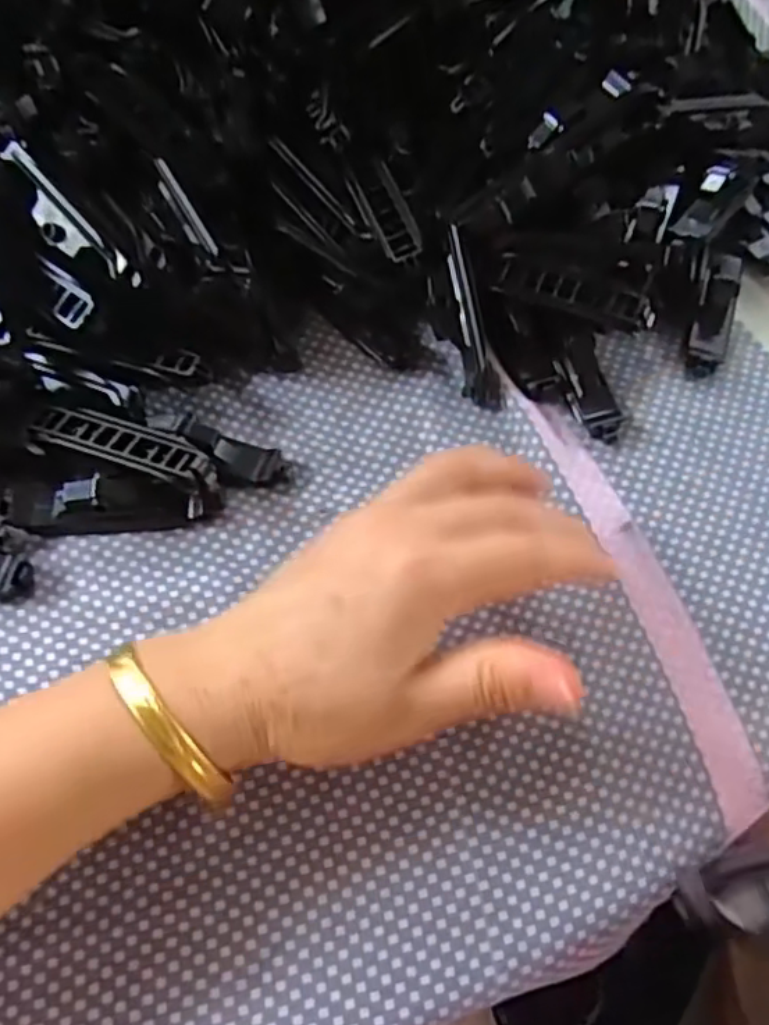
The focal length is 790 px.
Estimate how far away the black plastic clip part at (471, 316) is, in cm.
33.4
